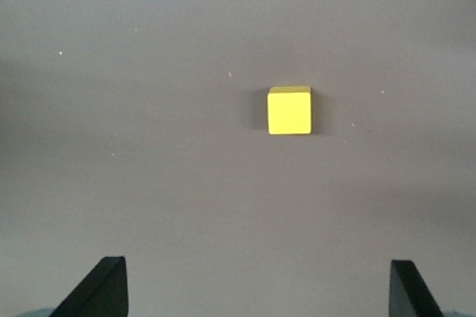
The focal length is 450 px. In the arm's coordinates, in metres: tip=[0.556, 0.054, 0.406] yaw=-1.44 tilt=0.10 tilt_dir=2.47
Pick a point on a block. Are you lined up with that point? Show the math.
Block: at (287, 103)
Where the gripper would land: (301, 102)
Error right in the picture ≈ -0.016 m
Error up in the picture ≈ -0.002 m
Picture right, in the arm's axes = (cos(yaw), sin(yaw)) = (cos(-1.44), sin(-1.44)) = (0.130, -0.991)
Picture up, in the arm's axes = (-sin(yaw), cos(yaw)) = (0.991, 0.130)
Move = error right × picture right + error up × picture up = -0.016 × (0.130, -0.991) + (-0.002) × (0.991, 0.130) = (-0.004, 0.016) m
Target = tip + move = (0.556, 0.054) + (-0.004, 0.016) = (0.552, 0.070) m
Length of the move = √((-0.004)² + 0.016²) = 0.016 m
Lined up (within 0.02 m)? 0.016 < 0.02, so yes
